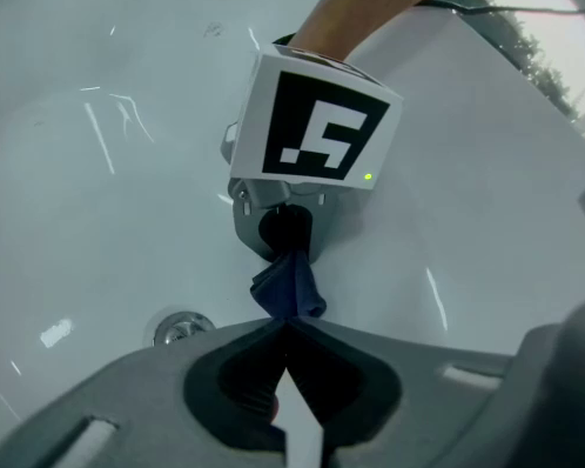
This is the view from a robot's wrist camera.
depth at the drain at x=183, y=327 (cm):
15.9
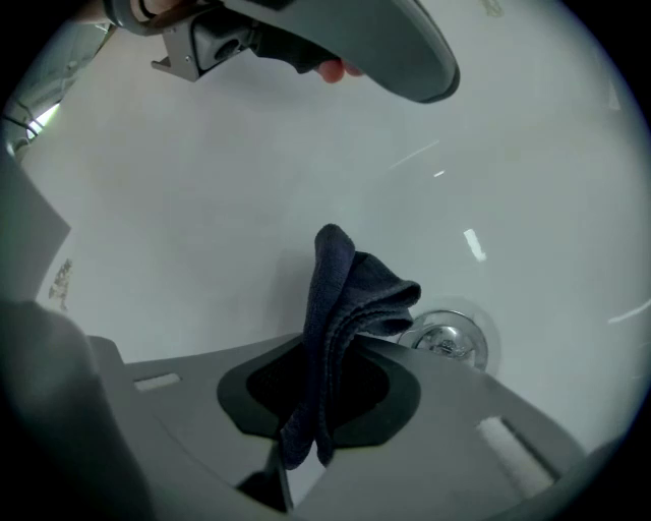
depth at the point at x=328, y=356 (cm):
7.6
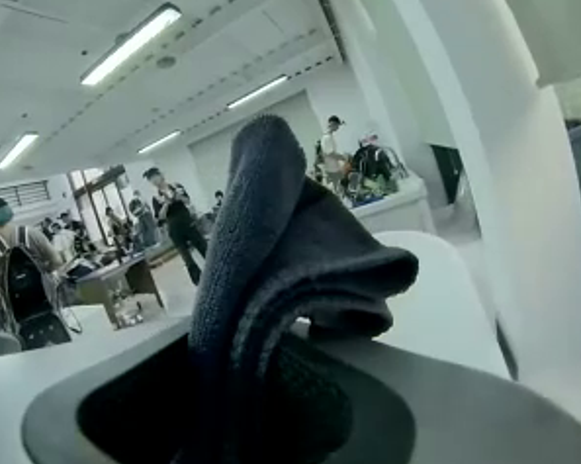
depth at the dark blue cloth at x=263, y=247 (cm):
8.6
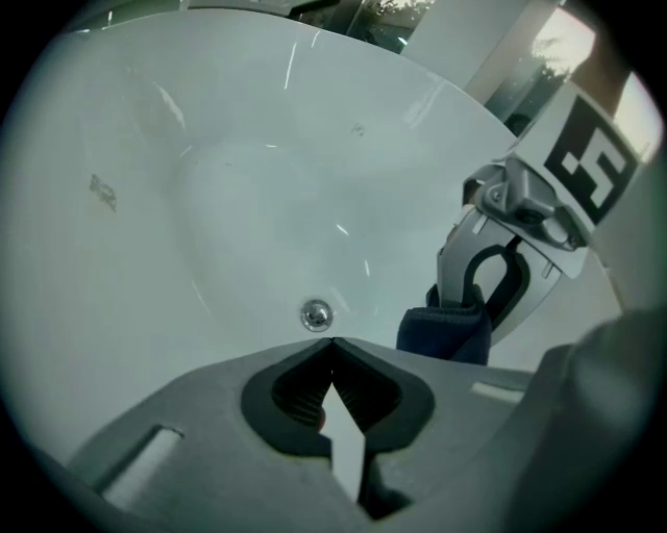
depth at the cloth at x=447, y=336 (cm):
8.7
